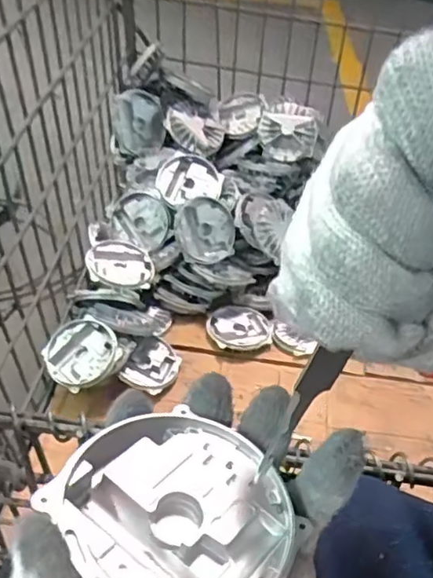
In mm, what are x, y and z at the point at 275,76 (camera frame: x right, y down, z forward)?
(124, -405, 1321)

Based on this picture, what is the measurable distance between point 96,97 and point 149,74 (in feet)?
0.552

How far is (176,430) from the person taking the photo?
296 millimetres

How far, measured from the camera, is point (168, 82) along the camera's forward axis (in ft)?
4.235

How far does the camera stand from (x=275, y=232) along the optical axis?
106.6cm

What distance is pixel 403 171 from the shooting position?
19.6cm

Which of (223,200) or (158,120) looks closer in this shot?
(223,200)

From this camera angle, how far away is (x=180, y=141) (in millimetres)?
1232

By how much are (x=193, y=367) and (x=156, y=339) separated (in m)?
0.074

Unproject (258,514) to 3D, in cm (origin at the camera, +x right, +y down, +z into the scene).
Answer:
(2.0, 10.7, 26.5)

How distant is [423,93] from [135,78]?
113.5cm

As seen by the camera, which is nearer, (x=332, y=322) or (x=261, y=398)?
(x=332, y=322)

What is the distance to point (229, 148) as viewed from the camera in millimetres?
1296

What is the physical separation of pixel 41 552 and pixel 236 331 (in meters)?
0.828

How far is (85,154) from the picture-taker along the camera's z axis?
1.120m

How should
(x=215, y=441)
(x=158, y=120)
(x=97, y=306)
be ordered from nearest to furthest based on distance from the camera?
(x=215, y=441), (x=97, y=306), (x=158, y=120)

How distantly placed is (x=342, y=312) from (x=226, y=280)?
839mm

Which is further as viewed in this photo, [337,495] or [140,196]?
[140,196]

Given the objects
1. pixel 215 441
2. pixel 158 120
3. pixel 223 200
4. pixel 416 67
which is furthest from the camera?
pixel 158 120

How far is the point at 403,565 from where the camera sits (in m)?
0.338

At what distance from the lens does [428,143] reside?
0.194 metres

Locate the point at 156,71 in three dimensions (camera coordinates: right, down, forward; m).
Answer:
(-0.111, -0.400, 1.291)

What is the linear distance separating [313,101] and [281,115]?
0.452 ft
